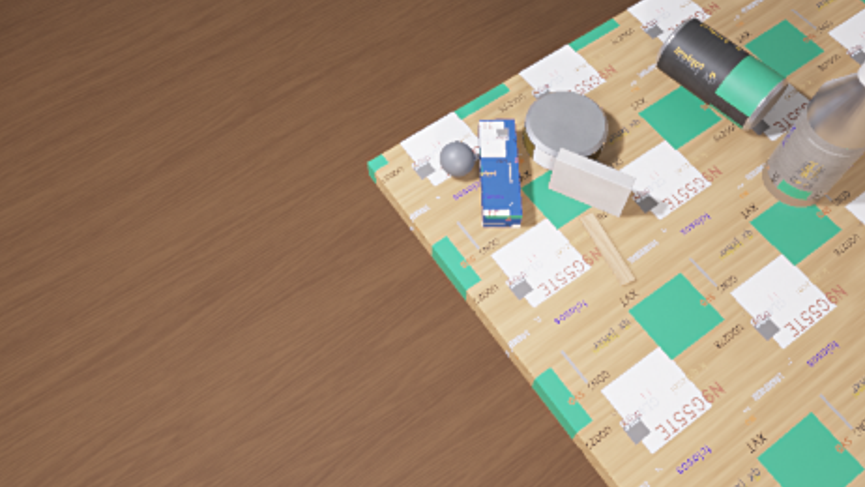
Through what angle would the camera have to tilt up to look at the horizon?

About 65°

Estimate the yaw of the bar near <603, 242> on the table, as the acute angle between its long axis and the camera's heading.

About 25°

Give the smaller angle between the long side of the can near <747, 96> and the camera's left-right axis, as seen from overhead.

About 47°

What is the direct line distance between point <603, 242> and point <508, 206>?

About 0.101 m

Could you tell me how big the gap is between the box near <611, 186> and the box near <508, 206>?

About 0.032 m

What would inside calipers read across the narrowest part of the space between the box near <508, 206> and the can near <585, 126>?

About 0.010 m

